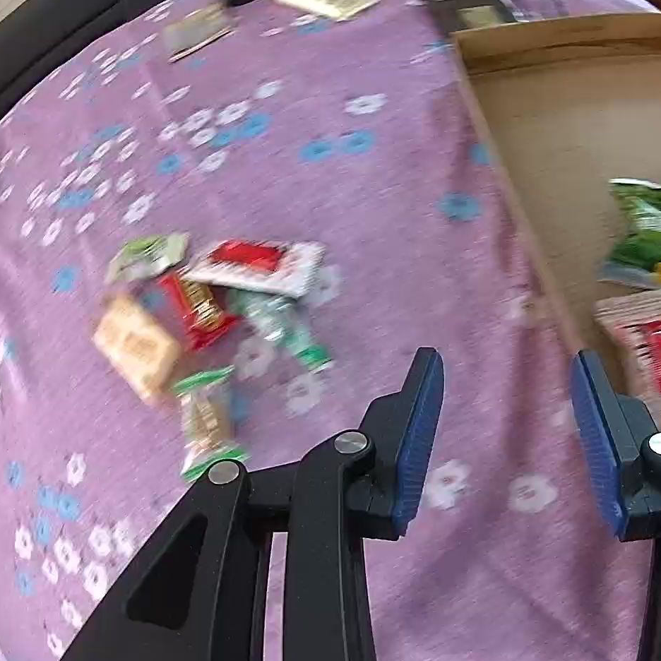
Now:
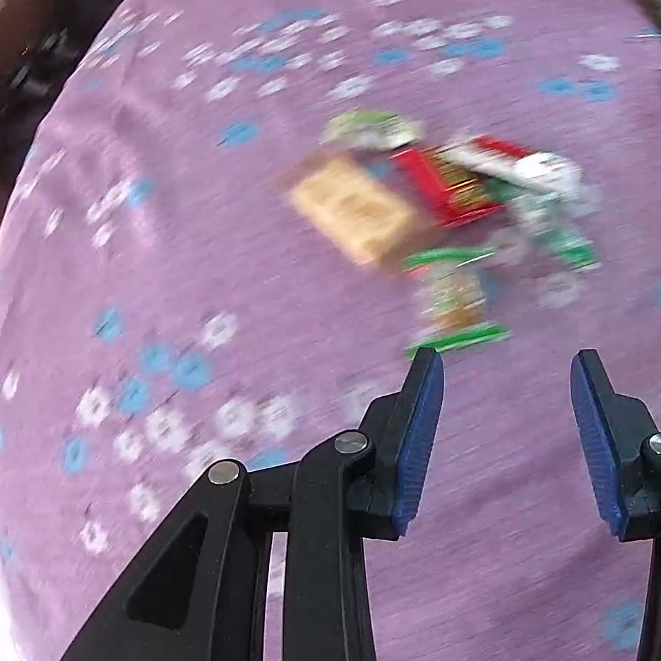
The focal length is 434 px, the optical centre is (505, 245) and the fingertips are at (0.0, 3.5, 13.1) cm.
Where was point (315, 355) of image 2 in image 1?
[133, 485]
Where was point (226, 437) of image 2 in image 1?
[99, 558]
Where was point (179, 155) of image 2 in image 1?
[29, 308]
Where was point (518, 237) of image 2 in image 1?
[262, 345]
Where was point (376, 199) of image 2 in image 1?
[146, 333]
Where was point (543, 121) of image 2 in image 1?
[296, 198]
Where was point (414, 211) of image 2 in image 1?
[173, 339]
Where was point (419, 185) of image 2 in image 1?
[176, 310]
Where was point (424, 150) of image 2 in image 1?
[180, 269]
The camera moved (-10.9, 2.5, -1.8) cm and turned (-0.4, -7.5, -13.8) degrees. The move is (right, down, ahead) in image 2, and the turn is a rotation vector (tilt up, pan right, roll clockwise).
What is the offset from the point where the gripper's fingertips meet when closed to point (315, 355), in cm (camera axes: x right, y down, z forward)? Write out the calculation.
Match in image 1: (133, 485)
Lens distortion: too large to triangulate
Depth by eye ≈ 17.8 cm
Right of the camera ≈ -8.6 cm
Down from the camera ≈ 5.0 cm
Offset = (right, down, depth) − fingertips = (-8.6, 5.0, 17.8) − (0.0, 3.5, 13.1) = (-8.6, 1.5, 4.7) cm
Is that point where the fingertips would close? no
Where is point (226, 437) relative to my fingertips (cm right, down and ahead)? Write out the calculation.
Match in image 1: (99, 558)
Lens distortion: too large to triangulate
Depth by eye ≈ 15.0 cm
Right of the camera ≈ -12.4 cm
Down from the camera ≈ 8.5 cm
Offset = (right, down, depth) − fingertips = (-12.4, 8.5, 15.0) − (0.0, 3.5, 13.1) = (-12.4, 5.0, 1.9) cm
Is that point where the fingertips would close? no
